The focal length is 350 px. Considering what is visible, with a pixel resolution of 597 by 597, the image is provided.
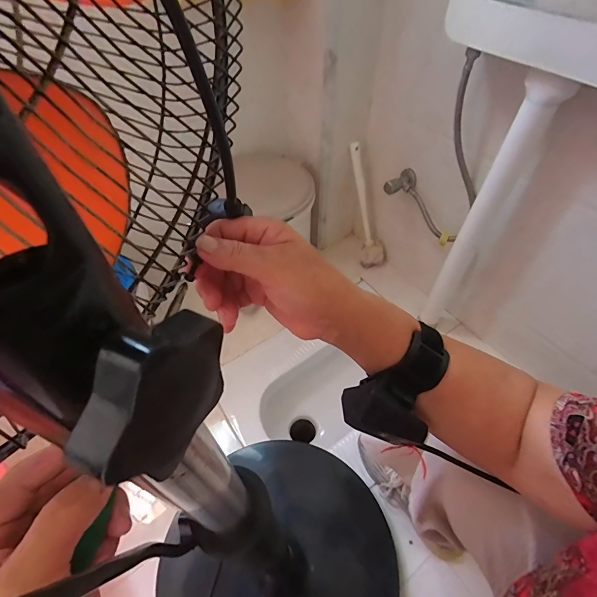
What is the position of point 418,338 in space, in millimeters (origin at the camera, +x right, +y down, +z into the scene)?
(93, 31, 271)

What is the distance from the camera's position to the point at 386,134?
85.5cm

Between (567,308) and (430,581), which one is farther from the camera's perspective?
(567,308)

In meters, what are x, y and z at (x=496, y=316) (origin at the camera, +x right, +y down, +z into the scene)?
(0.485, 0.045, 0.863)

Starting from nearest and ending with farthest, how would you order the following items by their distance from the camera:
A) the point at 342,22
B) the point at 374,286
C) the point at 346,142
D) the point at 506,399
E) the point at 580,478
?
1. the point at 580,478
2. the point at 506,399
3. the point at 342,22
4. the point at 346,142
5. the point at 374,286

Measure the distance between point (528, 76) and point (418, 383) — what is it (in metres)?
0.51

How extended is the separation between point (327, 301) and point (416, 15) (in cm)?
70.6

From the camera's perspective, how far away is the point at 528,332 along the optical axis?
2.661 feet

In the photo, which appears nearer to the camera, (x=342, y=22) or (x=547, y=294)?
(x=342, y=22)

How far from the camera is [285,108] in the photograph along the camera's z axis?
33.86 inches

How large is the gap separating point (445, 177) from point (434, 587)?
2.603ft

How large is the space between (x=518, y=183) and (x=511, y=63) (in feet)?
0.69

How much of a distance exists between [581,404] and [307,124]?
2.652 feet

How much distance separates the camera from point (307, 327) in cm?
26.1

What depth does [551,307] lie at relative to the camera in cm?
75.2

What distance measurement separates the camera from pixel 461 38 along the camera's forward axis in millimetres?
553

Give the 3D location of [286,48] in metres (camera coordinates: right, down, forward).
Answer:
(-0.026, -0.544, 0.767)

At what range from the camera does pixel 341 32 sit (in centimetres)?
68.6

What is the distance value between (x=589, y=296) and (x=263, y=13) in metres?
0.87

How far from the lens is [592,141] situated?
51.4 centimetres

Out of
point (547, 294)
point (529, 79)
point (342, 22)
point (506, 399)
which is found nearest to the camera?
point (506, 399)

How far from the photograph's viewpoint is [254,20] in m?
0.76

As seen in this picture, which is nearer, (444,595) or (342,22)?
(444,595)
